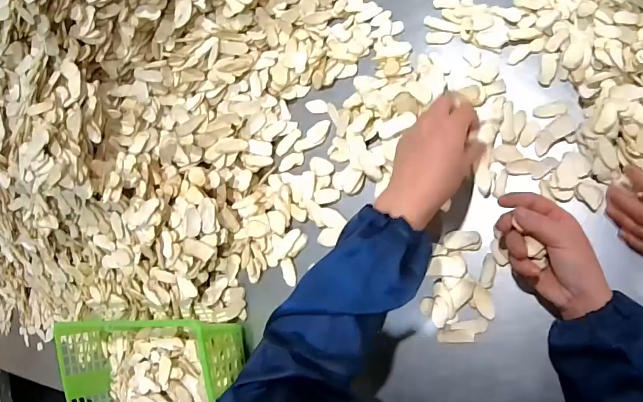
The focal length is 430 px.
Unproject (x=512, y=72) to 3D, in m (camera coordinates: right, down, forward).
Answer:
(0.214, -0.155, 0.445)

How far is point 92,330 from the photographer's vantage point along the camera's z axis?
618mm

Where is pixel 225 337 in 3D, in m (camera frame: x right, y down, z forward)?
(-0.121, 0.162, 0.495)

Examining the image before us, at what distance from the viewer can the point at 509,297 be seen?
1.321 ft

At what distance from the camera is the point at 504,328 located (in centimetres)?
40.0

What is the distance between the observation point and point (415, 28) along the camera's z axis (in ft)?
1.64

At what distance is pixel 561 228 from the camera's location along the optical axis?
344 millimetres

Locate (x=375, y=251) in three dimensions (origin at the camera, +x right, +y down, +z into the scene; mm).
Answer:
(44, 42, 347)

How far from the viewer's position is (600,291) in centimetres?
31.3

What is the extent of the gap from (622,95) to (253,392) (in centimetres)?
46.3

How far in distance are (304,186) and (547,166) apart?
27.8 centimetres

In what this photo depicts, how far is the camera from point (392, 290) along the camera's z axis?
0.35m

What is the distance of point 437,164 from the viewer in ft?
1.24

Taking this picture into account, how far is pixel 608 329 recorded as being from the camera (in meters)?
0.29
